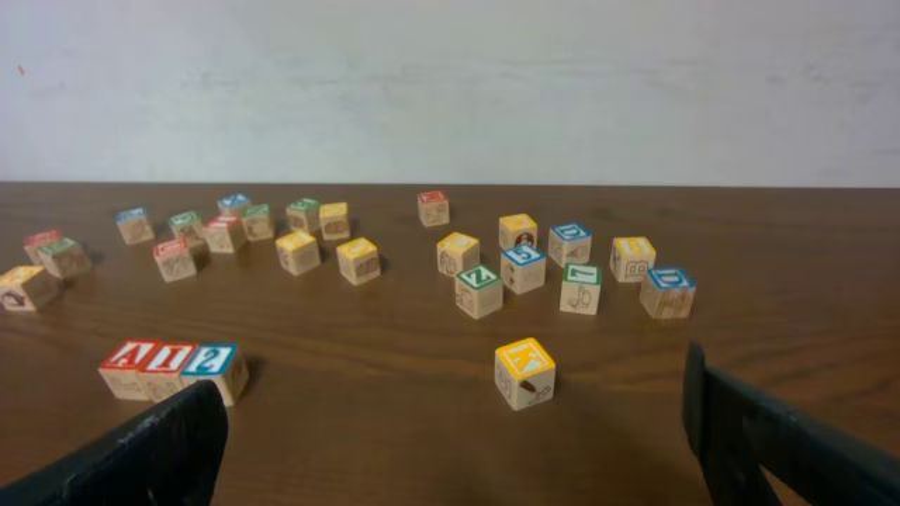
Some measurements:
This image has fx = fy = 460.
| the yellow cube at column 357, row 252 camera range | 42 cm |
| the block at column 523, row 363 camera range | 30 cm |
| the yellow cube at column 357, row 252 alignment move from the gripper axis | 8 cm to the left; 11 cm down |
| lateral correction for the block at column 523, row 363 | right |
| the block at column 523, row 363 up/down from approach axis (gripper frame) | 12 cm down |
